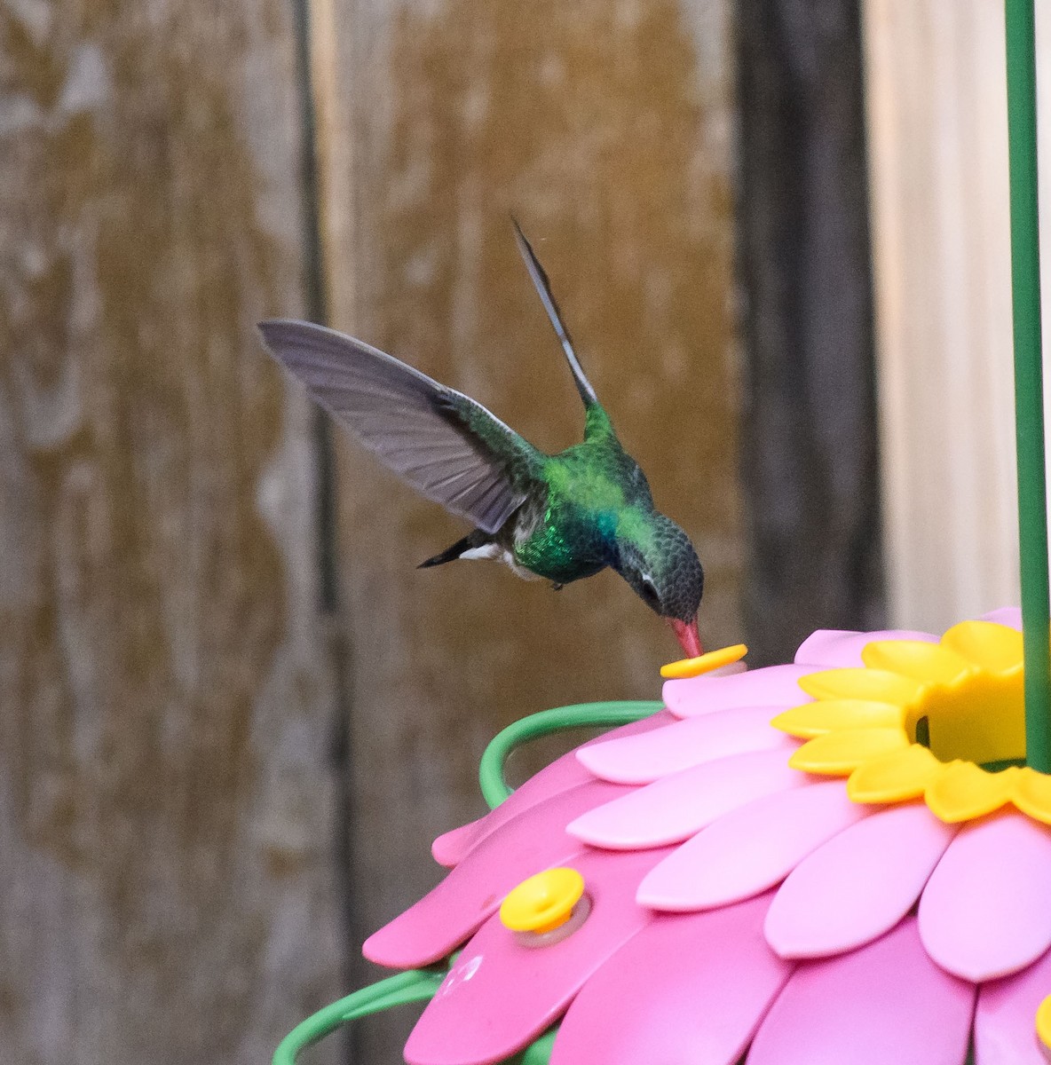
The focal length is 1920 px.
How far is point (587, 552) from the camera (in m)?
0.35
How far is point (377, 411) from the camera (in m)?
0.33
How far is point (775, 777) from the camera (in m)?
0.27
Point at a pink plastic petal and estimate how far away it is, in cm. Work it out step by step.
Position in the image: (485, 880)
Opposite edges: (379, 964), (612, 784)
Size in the image = √((612 − 379)² + (964 − 784)²) = 294 px
Real size ≈ 4.3 cm
Depth = focal length × real size ÷ size in the image = 1920 × 4.3 ÷ 294 = 28.1 cm
